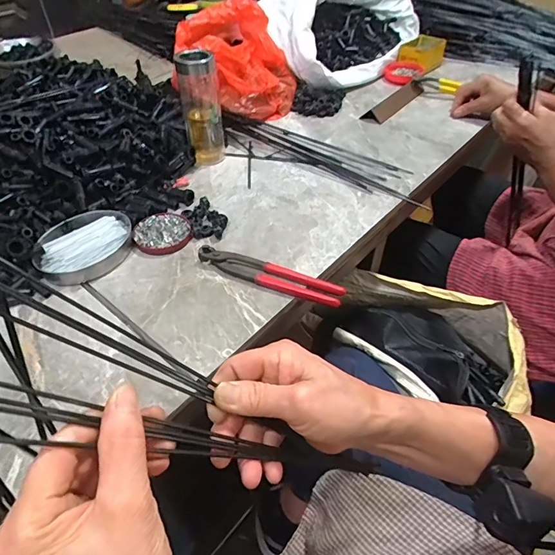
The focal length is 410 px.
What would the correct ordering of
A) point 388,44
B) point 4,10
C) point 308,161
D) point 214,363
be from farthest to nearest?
point 4,10 > point 388,44 > point 308,161 > point 214,363

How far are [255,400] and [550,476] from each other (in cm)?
25.4

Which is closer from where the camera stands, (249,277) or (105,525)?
(105,525)

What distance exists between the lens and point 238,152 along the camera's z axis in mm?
768

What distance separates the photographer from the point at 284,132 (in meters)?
0.777

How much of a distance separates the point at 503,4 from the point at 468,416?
1133mm

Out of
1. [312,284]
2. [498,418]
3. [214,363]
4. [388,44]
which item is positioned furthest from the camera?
[388,44]

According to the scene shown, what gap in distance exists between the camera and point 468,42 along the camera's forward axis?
105.4 centimetres

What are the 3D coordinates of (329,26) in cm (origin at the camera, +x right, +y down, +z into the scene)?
(12.6, -60.3, 99.2)

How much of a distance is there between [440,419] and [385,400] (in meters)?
0.050

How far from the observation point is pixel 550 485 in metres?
0.332

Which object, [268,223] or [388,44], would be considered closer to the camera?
[268,223]

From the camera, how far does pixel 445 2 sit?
3.656ft

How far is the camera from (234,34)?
965mm

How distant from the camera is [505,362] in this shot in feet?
2.139

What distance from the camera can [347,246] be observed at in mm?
590

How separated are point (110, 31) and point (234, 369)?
4.338 feet

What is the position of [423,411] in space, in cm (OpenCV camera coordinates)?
(10.8, 9.9, 30.6)

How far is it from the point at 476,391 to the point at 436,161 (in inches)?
15.65

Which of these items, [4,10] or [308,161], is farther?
[4,10]

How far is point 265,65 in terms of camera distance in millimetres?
901

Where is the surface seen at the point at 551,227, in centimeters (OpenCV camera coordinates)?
(51.3, -9.3, 77.2)

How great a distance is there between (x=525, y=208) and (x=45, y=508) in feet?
3.382
